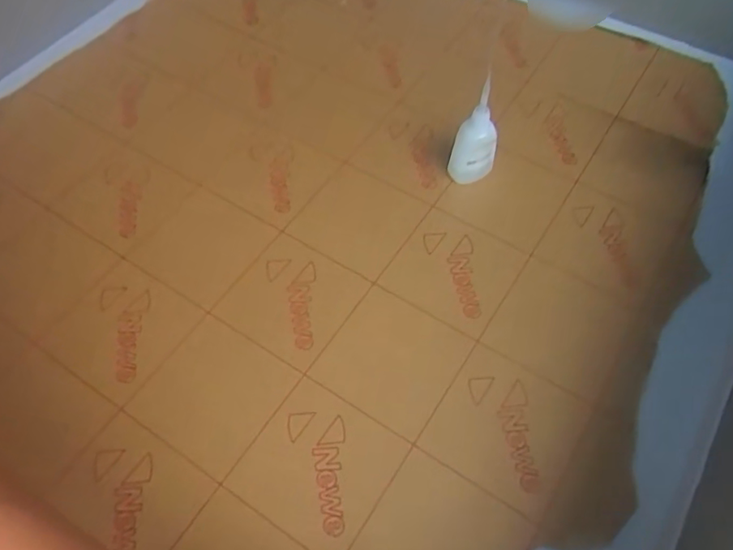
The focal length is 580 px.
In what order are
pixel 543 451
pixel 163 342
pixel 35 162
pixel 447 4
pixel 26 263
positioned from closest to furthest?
pixel 543 451, pixel 163 342, pixel 26 263, pixel 35 162, pixel 447 4

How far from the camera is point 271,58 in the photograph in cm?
65.2

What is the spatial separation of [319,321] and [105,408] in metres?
0.175

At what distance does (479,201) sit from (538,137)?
10.3cm

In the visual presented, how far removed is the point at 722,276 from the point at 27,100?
682 mm

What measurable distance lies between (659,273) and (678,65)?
9.91 inches

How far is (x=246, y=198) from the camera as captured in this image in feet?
1.774

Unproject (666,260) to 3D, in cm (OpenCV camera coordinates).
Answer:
(25.4, -1.2, 49.2)

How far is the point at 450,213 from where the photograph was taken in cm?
52.7

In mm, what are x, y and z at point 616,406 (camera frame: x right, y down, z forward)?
(185, 97, 432)

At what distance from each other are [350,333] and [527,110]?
299 millimetres

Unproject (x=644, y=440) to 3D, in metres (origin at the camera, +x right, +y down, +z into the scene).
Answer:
(0.196, 0.116, 0.411)

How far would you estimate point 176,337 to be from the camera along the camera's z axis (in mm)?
472

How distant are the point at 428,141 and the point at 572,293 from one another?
19.7 cm

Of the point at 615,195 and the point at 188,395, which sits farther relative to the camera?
the point at 615,195

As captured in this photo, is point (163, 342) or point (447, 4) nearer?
point (163, 342)

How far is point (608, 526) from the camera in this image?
0.387 meters

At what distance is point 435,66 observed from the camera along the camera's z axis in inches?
24.08

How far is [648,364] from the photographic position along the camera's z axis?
0.446 m

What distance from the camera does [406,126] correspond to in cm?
57.3

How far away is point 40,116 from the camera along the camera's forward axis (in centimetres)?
60.1

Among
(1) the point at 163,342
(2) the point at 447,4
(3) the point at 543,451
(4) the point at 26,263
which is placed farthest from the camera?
(2) the point at 447,4

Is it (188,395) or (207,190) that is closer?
(188,395)
